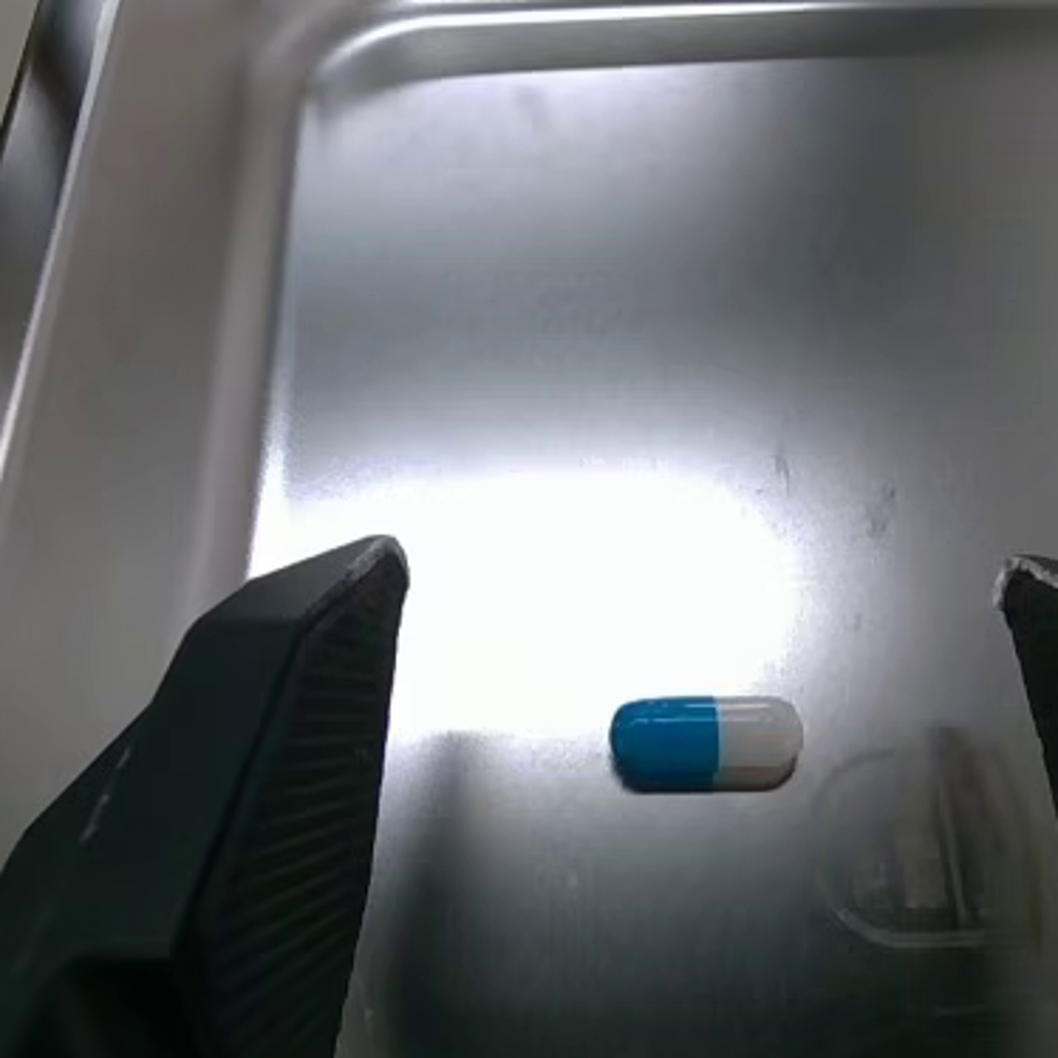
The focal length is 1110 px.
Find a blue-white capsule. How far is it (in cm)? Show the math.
Pixel: (708, 742)
Endpoints: (612, 743), (799, 743)
Span in pixels = 799 - 612 = 187 px
Real span ≈ 2.0 cm
Depth = focal length * real span / span in pixels = 1110 * 2.0 / 187 = 11.9 cm
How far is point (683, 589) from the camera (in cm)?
12.6
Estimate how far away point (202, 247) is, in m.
0.143
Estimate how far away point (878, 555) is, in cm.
12.7
